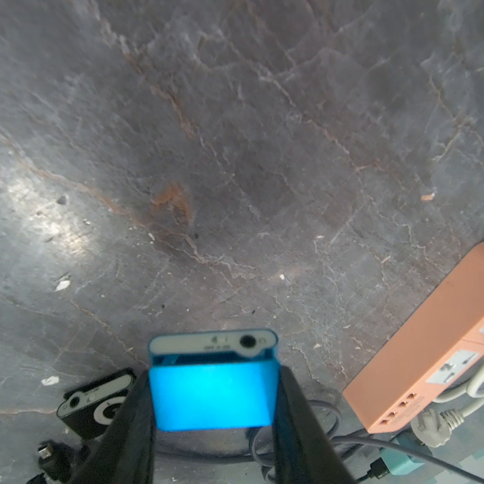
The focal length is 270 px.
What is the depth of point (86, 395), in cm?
14.3
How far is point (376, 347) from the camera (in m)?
0.213
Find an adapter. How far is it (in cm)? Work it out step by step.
Position in the image: (439, 341)
Endpoints: (417, 309), (470, 365)
Size in the image = √((470 - 417)² + (365 - 309)²) = 77 px
Physical size ≈ 5.6 cm
Depth = focal length · physical size / size in the image = 270 · 5.6 / 77 = 19.6 cm
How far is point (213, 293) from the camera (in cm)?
13.8
